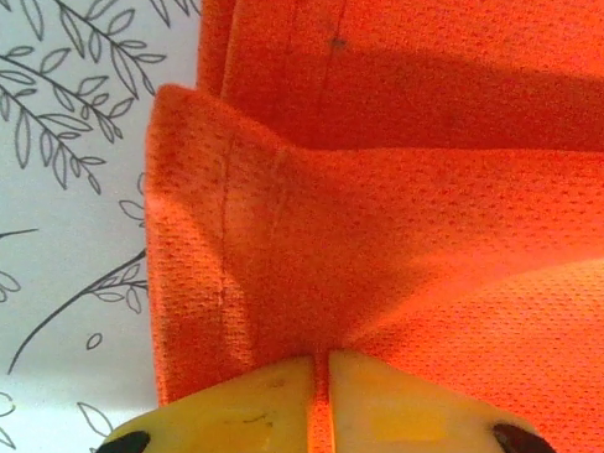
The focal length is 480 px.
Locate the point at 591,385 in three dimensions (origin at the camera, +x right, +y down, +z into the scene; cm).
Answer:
(5.9, 3.2, 9.8)

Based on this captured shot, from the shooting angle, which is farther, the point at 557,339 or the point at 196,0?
the point at 557,339

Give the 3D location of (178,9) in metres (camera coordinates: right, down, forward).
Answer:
(-0.017, -0.030, 0.065)

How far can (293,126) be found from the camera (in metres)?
0.073

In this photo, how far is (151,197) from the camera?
0.072 metres

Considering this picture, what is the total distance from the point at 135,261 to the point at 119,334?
15 millimetres

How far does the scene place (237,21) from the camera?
0.065m

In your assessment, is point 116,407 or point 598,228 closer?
point 598,228

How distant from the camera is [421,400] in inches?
2.83

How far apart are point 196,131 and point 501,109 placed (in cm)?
4.8

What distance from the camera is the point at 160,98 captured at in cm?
6.8

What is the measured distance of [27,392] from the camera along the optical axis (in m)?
0.091

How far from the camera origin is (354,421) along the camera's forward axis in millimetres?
67

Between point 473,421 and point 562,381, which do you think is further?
point 562,381

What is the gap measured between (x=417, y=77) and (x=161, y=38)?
38 mm

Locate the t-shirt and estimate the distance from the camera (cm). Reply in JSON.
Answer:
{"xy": [468, 88], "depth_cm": 7.3}

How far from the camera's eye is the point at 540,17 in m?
0.069

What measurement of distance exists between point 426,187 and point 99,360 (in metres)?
0.066
